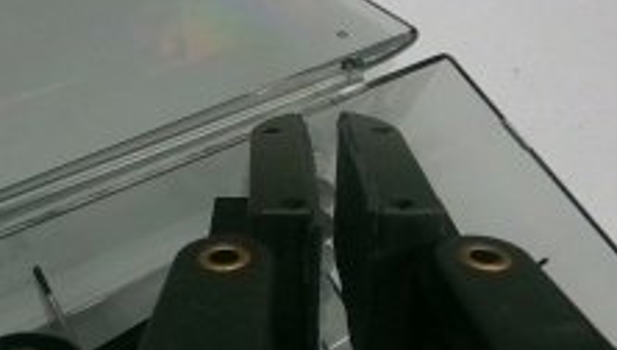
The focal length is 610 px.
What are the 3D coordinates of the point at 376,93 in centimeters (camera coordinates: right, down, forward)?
(1.8, -2.2, 16.3)

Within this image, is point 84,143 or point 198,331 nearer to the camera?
point 198,331

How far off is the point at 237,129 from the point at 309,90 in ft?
0.07

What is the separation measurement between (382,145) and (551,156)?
0.15m

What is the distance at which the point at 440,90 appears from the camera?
0.18 meters

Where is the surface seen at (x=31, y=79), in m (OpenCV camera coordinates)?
(-0.084, -0.029, 0.179)

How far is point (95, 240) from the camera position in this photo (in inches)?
5.48

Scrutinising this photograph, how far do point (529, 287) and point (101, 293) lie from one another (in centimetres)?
11.1

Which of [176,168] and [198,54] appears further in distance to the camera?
[198,54]

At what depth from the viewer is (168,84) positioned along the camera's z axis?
0.19 meters

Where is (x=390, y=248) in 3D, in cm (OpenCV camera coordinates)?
(1.1, 1.0, 8.4)

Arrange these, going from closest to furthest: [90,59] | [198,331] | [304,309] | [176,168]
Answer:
1. [198,331]
2. [304,309]
3. [176,168]
4. [90,59]

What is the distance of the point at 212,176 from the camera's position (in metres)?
0.15

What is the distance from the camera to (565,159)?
0.23 metres

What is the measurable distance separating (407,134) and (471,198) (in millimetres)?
29

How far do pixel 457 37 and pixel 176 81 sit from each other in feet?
0.40

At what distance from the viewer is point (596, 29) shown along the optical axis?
280 millimetres

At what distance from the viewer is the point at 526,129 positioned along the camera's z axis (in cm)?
23.3

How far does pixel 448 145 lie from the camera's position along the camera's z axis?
0.596 feet

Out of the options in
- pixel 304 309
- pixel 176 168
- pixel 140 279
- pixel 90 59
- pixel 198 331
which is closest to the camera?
pixel 198 331

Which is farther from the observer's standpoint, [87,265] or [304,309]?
[87,265]

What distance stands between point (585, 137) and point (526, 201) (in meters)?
0.09

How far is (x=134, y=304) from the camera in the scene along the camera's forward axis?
5.94 inches
